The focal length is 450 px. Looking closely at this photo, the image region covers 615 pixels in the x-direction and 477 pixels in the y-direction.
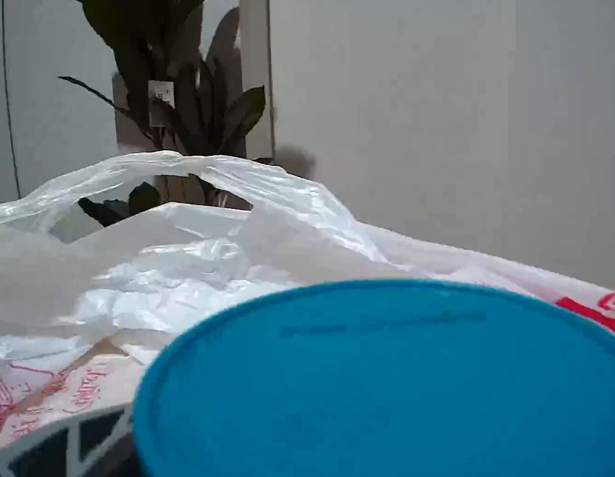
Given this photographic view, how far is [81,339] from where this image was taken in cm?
23.2

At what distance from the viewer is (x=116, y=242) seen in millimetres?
275

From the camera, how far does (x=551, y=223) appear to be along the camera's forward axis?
115.6 cm

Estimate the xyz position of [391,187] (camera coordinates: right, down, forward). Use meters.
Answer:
(0.275, -0.174, 1.489)

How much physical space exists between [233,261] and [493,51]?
4.321 feet

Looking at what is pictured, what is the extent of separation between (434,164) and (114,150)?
124.8 cm

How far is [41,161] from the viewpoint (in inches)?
79.17

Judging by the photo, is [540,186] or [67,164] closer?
[540,186]

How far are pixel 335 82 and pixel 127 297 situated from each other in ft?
4.482

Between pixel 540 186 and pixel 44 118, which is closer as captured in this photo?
pixel 540 186

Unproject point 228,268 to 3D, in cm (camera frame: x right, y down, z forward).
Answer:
(-4.7, 1.7, 26.8)

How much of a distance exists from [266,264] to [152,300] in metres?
0.064

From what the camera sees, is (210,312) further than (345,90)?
No

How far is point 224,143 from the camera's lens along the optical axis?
136.9cm

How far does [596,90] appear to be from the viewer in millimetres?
1051

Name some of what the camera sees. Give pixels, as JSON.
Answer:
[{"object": "lid", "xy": [404, 454]}]

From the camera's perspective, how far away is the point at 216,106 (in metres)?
1.361

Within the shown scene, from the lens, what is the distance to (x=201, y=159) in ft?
0.873
